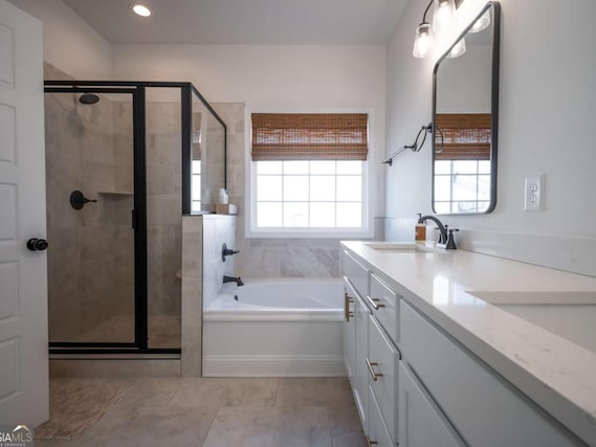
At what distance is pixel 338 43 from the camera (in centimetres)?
271

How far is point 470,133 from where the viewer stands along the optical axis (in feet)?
4.55

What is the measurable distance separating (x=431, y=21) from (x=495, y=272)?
182 cm

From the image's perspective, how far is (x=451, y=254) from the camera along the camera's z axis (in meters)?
1.28

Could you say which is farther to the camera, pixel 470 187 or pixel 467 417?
pixel 470 187

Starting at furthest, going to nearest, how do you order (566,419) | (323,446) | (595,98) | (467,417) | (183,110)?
(183,110)
(323,446)
(595,98)
(467,417)
(566,419)

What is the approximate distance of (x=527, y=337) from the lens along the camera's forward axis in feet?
1.33

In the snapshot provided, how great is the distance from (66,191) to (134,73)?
1374 millimetres

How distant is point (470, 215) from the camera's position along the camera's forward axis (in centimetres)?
137

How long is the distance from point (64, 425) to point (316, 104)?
290 cm

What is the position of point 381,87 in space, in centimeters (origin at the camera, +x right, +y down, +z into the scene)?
(81, -132, 276)

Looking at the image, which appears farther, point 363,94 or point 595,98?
point 363,94

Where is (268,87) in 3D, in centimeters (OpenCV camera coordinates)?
(-28, -132, 278)

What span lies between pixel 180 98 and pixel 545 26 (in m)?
2.00

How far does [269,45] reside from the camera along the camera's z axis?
2758 mm

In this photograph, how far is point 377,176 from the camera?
2796 millimetres

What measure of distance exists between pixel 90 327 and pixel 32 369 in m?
0.83

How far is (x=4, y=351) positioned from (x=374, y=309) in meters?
1.64

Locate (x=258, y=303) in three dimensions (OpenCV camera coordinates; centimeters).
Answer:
(-36, 72, 258)

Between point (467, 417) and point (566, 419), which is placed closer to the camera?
point (566, 419)

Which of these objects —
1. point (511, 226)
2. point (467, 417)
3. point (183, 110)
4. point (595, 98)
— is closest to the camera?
point (467, 417)

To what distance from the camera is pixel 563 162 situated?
0.88 metres

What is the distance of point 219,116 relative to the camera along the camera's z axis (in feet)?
8.97
